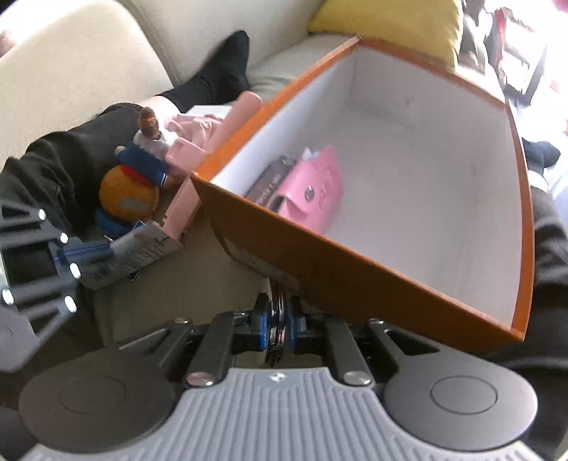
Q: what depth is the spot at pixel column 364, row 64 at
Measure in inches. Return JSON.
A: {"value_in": 10.1}
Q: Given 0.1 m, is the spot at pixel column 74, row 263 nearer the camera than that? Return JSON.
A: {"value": false}
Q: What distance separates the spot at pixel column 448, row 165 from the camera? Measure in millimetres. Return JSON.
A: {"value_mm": 260}
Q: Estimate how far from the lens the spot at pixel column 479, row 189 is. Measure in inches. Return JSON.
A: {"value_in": 9.3}
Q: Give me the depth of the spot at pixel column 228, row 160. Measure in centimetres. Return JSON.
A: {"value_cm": 16.1}
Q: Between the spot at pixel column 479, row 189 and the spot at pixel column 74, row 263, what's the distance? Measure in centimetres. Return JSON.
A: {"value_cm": 40.9}
